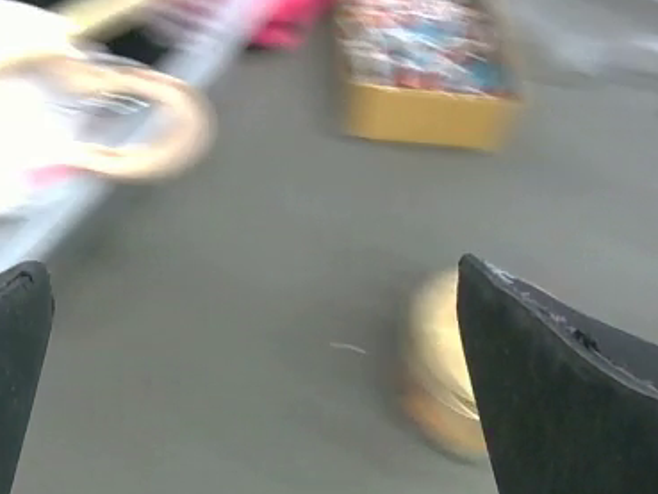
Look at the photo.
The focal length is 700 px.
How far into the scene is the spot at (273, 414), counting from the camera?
about 38.6 centimeters
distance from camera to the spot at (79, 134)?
about 34.5 centimeters
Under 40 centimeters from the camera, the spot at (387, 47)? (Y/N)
N
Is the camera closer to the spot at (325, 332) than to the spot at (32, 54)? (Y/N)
N
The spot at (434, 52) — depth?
about 57.4 centimeters
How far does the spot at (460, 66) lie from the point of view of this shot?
about 56.3 centimeters
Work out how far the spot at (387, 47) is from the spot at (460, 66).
about 6.0 centimeters
